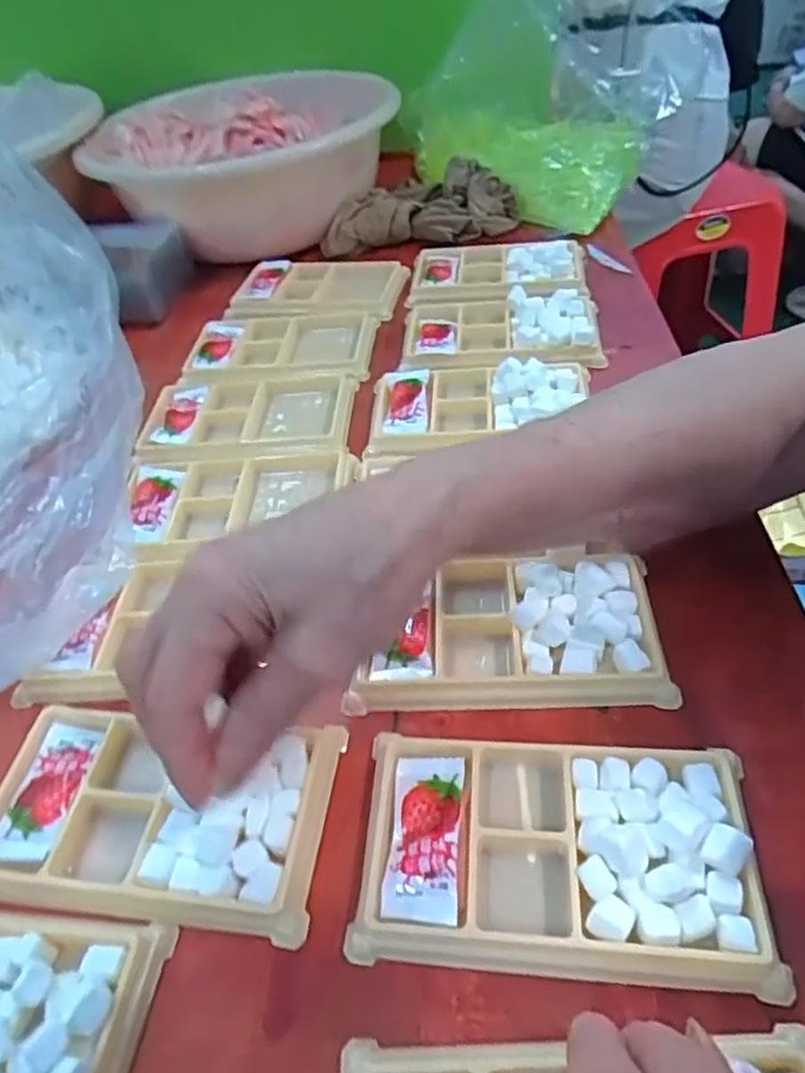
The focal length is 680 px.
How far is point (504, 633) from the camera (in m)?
0.29
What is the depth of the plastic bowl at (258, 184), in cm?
62.3
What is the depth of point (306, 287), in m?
0.55
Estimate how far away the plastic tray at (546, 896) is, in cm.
23.7
